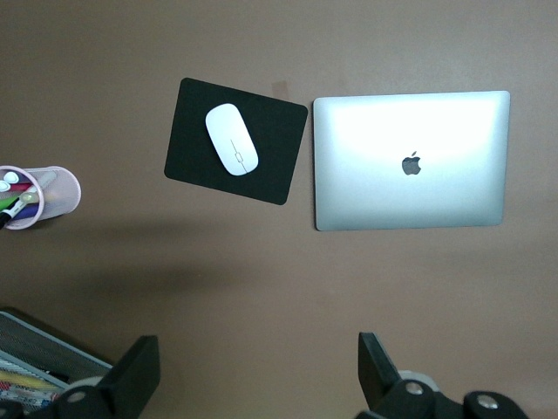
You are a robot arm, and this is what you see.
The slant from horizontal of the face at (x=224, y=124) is 8°.
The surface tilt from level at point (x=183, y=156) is 0°.
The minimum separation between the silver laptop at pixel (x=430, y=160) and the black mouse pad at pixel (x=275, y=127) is 1.2 cm.
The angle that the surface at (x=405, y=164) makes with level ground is 0°.
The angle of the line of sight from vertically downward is 9°.
